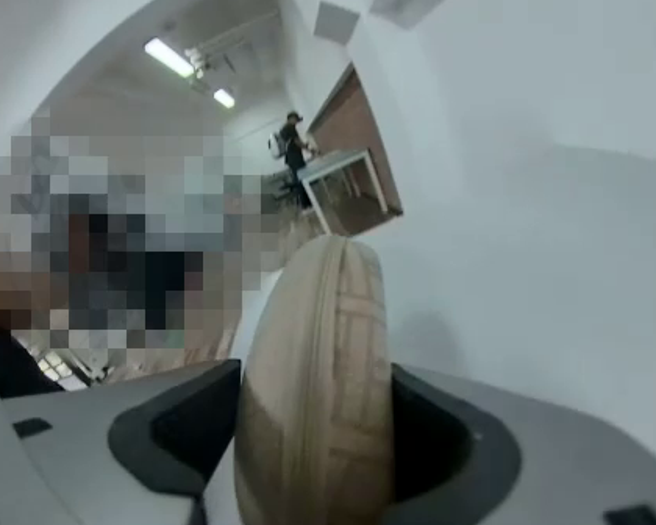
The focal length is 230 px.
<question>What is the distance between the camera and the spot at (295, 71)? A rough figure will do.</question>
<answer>Around 331 cm.</answer>
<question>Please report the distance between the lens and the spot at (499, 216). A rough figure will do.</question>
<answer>Around 40 cm.</answer>
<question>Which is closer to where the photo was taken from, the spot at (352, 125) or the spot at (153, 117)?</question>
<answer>The spot at (352, 125).</answer>
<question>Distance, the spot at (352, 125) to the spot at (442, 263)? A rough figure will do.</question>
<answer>Around 299 cm.</answer>
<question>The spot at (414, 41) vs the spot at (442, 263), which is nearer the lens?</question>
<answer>The spot at (442, 263).</answer>
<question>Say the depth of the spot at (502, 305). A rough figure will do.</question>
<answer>Around 25 cm.</answer>
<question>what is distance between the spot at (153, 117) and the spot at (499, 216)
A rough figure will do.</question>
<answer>Around 663 cm.</answer>
